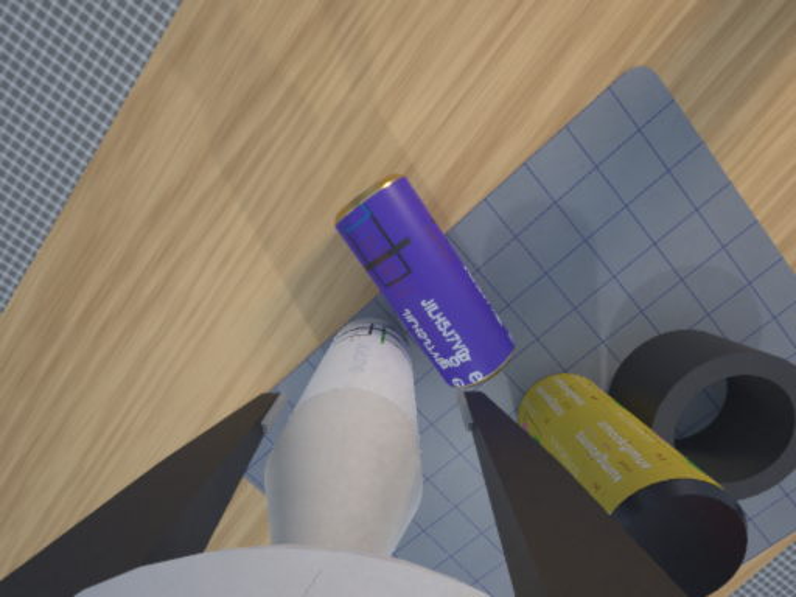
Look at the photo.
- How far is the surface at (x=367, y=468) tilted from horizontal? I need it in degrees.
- Approximately 66 degrees.
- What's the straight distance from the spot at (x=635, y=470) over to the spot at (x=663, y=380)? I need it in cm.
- Approximately 9.3 centimeters.
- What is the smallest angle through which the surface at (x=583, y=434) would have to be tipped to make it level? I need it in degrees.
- Approximately 90 degrees.
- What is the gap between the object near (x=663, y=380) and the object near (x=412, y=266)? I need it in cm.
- Approximately 9.4 centimeters.
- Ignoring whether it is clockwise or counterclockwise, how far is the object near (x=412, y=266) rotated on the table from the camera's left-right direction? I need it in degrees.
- Approximately 55 degrees.
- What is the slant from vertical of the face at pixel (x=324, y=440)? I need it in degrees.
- Approximately 24 degrees.
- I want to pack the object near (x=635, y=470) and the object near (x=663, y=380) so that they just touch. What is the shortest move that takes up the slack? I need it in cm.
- Approximately 0.5 centimeters.
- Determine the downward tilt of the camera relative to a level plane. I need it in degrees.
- Approximately 78 degrees.
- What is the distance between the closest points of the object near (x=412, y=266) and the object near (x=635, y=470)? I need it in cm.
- Approximately 4.6 centimeters.
